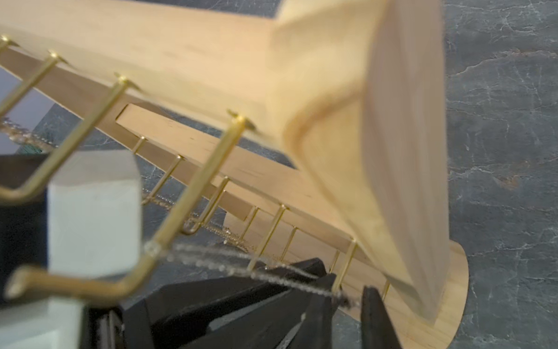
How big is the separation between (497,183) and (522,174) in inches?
0.92

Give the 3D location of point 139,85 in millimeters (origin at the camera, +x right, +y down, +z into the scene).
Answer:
(-32, -20, 81)

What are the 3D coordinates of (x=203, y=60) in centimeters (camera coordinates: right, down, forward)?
(-1.3, -1.9, 5.9)

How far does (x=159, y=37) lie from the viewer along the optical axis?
2.67 inches

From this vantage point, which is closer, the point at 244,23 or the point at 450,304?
the point at 244,23

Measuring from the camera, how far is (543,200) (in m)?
0.242

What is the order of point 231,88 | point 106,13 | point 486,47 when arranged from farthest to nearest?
point 486,47 → point 106,13 → point 231,88

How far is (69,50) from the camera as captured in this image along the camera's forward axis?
9.5 cm

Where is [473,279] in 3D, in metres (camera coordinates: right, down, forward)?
(0.163, 0.082, 0.250)

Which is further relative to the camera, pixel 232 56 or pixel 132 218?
pixel 132 218

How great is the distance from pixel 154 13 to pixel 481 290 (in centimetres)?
28.6

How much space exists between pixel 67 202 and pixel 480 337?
10.89 inches

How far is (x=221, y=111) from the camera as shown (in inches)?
2.56

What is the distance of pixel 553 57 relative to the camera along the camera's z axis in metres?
0.277

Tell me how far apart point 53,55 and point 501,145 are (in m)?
0.330

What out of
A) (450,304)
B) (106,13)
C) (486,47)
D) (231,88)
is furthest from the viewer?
(486,47)

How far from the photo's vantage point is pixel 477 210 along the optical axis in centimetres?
26.6

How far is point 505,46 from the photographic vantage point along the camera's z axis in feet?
1.009

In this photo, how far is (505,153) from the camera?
10.61 inches

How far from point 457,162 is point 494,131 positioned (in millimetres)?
49

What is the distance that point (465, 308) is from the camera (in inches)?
9.70

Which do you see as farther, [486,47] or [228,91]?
[486,47]

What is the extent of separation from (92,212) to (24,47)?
7.9 cm
